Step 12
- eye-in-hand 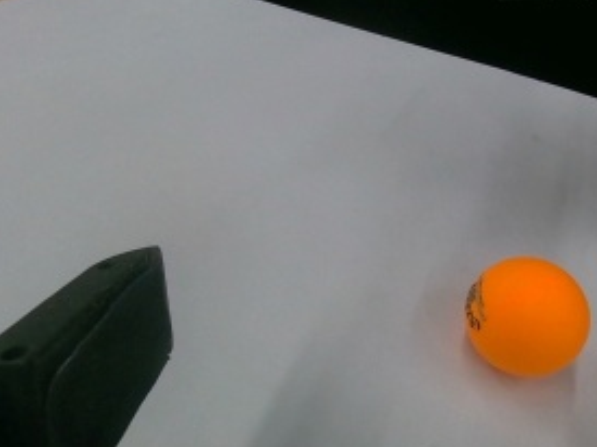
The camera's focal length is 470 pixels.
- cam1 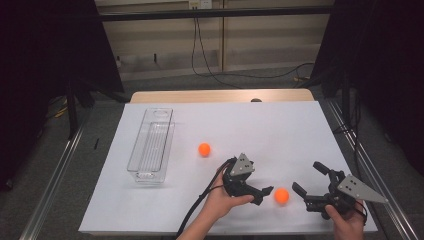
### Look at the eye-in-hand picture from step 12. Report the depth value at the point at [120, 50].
Roughly 32.4 centimeters.

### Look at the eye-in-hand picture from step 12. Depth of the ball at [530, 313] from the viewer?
Roughly 13.8 centimeters.

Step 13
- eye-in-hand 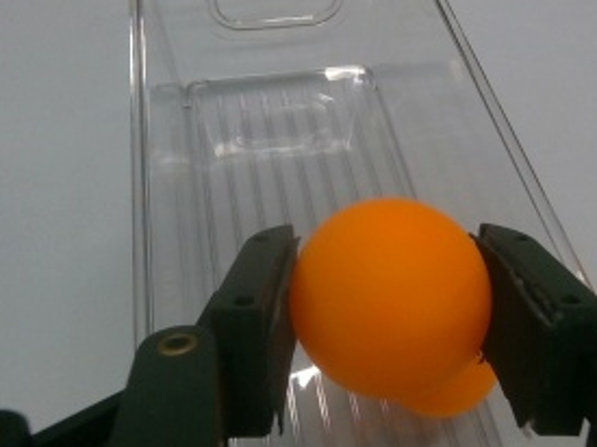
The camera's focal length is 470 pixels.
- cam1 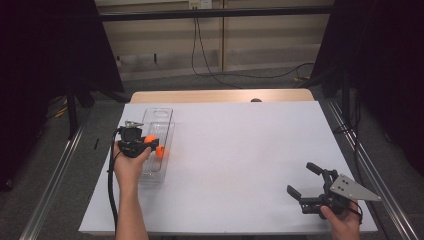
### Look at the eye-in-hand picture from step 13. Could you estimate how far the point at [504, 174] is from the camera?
Roughly 20.8 centimeters.

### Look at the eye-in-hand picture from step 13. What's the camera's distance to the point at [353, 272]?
Roughly 8.0 centimeters.

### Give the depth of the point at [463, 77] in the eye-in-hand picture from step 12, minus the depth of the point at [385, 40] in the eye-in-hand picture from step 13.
7.8 centimeters.

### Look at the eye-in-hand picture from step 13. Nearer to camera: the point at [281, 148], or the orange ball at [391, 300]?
The orange ball at [391, 300].

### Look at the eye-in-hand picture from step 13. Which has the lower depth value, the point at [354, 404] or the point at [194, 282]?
The point at [354, 404].

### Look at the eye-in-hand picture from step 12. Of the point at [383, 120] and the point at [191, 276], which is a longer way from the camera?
The point at [383, 120].

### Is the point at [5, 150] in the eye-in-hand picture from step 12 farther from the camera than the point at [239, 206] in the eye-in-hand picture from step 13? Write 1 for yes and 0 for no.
1

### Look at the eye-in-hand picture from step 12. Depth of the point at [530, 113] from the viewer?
Roughly 29.9 centimeters.

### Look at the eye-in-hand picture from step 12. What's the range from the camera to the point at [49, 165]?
Roughly 23.1 centimeters.

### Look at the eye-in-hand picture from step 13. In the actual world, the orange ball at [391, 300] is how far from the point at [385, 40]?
Roughly 21.0 centimeters.

